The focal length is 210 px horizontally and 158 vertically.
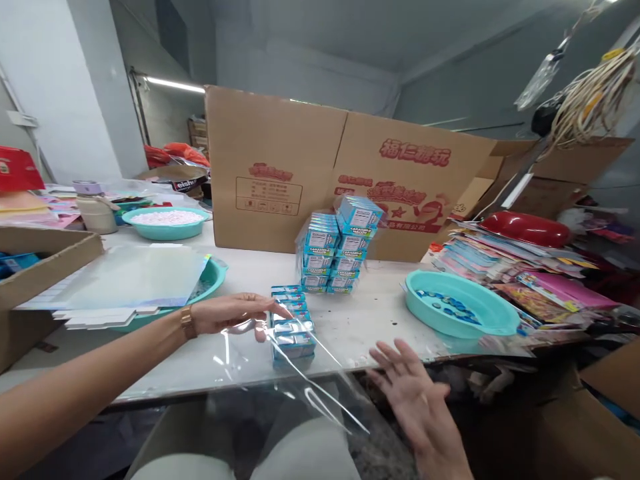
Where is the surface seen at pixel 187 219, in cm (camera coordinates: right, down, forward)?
(-63.9, -13.2, 100.7)

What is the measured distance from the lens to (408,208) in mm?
853

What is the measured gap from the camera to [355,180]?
767 mm

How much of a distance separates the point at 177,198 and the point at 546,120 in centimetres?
211.7

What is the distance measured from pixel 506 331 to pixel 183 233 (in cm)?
117.6

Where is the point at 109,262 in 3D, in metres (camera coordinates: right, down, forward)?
(-0.539, 0.077, 0.534)

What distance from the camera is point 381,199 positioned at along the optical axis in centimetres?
82.4

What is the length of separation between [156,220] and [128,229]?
0.127 metres

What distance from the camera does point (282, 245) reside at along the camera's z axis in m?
0.895

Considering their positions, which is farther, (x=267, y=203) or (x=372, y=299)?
(x=267, y=203)

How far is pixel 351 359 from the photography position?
0.482 metres

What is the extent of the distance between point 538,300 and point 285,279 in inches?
33.17

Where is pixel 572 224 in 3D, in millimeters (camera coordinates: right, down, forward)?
(2505, -202, 2052)

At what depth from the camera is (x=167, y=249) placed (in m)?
0.625

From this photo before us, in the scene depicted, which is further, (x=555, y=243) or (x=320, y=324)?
(x=555, y=243)

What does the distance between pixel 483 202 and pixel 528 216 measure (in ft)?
1.537

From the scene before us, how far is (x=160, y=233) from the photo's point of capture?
86.6 cm

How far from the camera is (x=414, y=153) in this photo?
717 millimetres

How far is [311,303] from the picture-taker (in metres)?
0.664

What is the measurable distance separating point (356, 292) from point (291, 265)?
0.283 m

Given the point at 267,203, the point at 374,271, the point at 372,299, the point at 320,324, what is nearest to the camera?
the point at 320,324

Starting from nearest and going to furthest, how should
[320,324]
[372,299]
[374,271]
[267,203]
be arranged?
[320,324]
[372,299]
[267,203]
[374,271]
